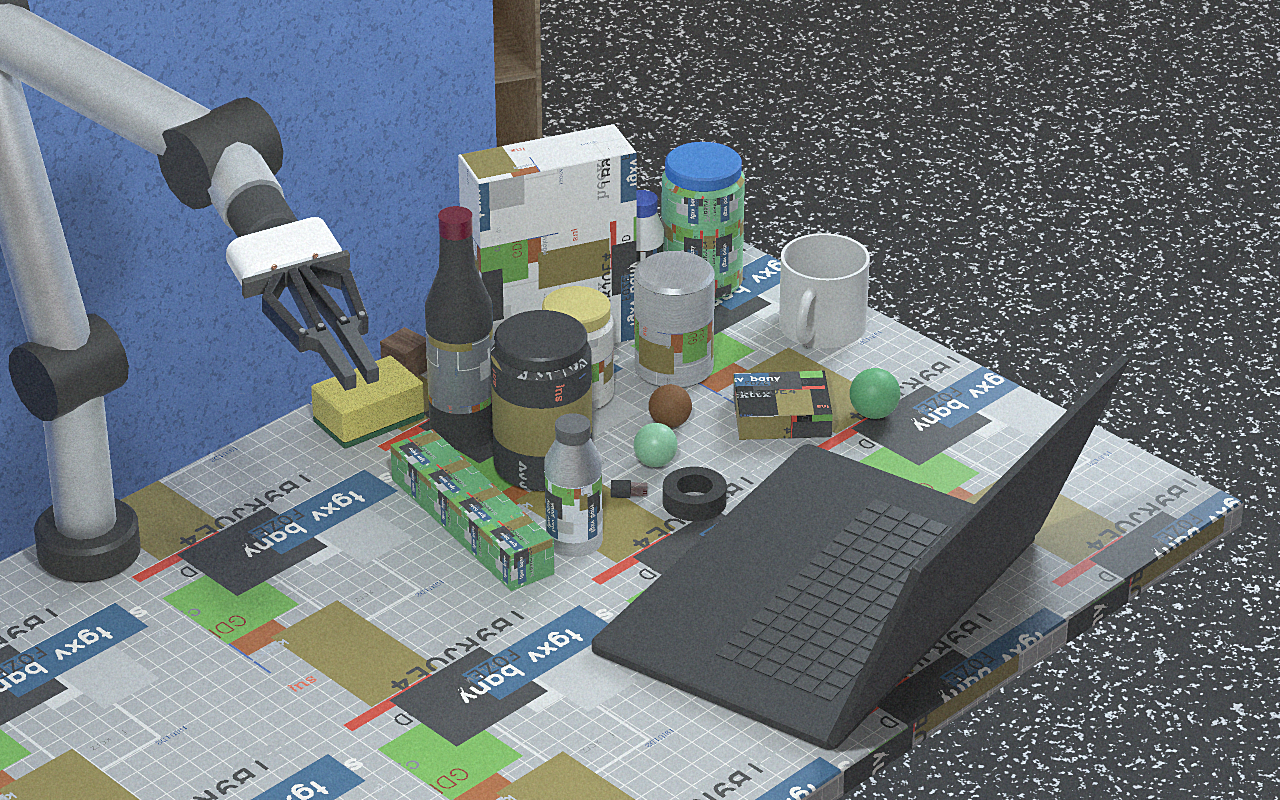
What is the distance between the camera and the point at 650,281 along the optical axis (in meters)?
3.188

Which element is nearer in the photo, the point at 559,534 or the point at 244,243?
the point at 244,243

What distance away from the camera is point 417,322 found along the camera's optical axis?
12.264 ft

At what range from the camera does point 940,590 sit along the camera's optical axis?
2.780m

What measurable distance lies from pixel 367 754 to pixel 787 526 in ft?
1.495

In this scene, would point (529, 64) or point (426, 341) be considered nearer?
point (426, 341)

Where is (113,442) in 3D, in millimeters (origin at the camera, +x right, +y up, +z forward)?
(-526, -43, 3481)

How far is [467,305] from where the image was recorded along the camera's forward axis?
3.077 metres

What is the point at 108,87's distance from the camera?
275.9 centimetres

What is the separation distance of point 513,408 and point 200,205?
415mm

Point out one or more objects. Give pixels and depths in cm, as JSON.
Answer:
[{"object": "bottle", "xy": [573, 488], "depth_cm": 298.2}, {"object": "cube", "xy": [406, 350], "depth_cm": 323.3}]

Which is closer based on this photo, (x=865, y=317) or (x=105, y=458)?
(x=105, y=458)

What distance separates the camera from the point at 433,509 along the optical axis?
3063mm

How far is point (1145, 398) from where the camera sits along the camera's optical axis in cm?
466.3

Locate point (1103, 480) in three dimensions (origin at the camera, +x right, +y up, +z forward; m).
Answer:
(0.415, -0.072, 3.118)

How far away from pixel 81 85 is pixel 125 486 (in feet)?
2.734

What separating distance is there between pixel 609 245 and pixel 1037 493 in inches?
21.20

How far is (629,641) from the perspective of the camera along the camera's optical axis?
9.535 feet
